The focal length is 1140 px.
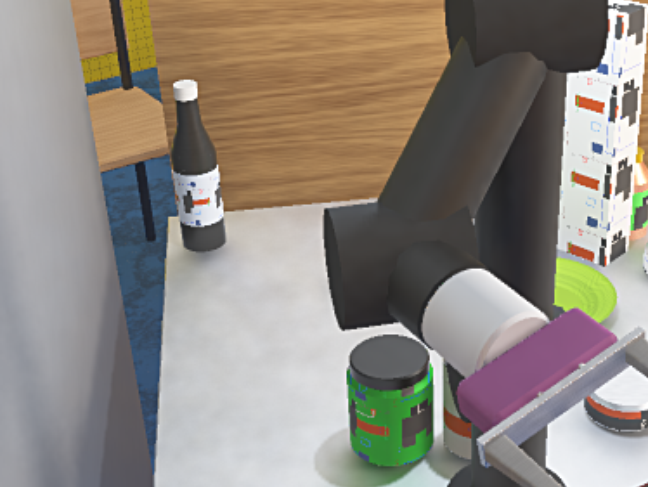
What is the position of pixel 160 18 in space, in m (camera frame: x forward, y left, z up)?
(1.838, 0.258, 0.356)

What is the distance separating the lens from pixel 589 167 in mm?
1431

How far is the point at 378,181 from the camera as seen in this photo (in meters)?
2.01

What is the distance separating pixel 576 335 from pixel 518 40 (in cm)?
21.4

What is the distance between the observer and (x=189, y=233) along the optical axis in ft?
5.14

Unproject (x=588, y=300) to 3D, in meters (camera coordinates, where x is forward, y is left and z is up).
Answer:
(1.395, -0.327, -0.071)

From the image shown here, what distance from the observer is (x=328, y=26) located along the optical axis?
1.87 metres

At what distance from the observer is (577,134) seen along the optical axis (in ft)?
4.68

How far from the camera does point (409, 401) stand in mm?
1116

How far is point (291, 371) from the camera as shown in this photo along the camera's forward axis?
1316mm

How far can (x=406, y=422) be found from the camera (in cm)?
112.6

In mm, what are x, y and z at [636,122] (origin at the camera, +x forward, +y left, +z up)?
(1414, -393, 153)

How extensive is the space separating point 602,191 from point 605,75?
0.507ft

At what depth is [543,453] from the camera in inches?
39.83
